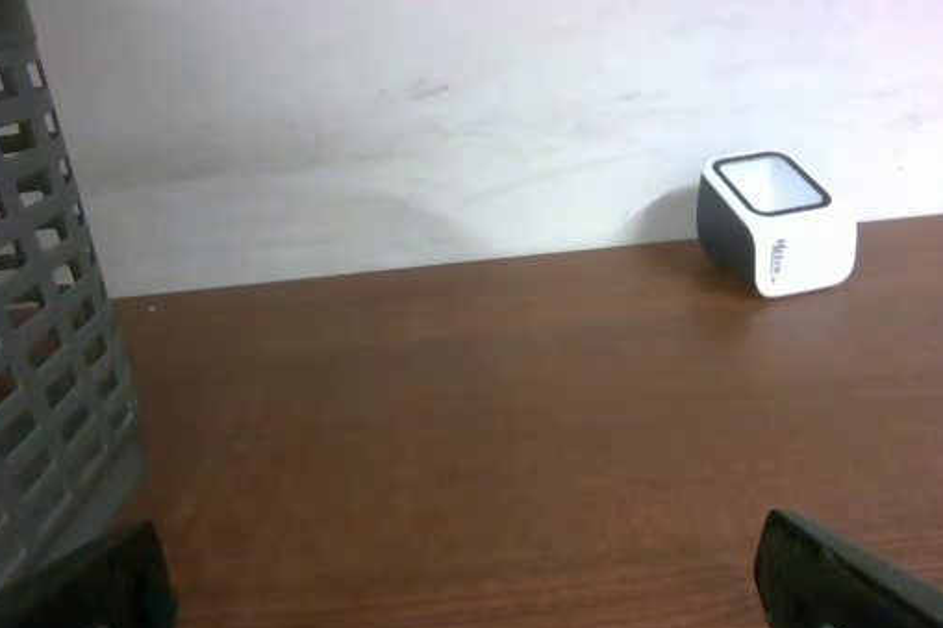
Question: Distance, please: fingertips to the grey slotted basket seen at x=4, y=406. (Unit: centimetres) Just the number.
Answer: 27

